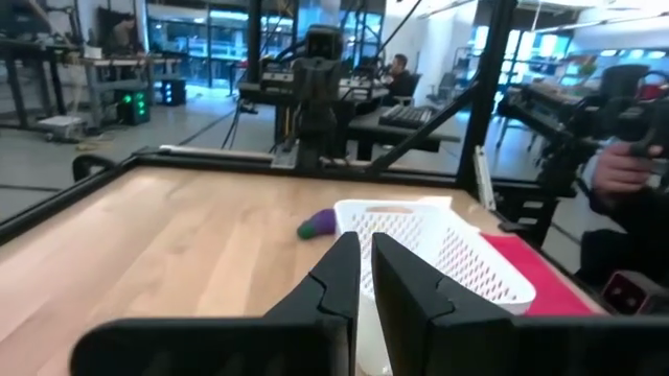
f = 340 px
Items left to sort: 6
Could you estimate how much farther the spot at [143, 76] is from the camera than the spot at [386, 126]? 305.2 centimeters.
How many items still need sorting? There are 6 items left to sort.
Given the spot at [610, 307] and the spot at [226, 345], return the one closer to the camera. The spot at [226, 345].
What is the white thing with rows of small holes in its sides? It is a white plastic basket.
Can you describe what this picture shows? A black gripper reaches over a wooden table with a white basket, a purple and green object and a red mat, with a robot arm and a busy workshop or office behind.
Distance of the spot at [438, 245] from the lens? 43.8 centimeters.
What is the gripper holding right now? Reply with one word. Nothing
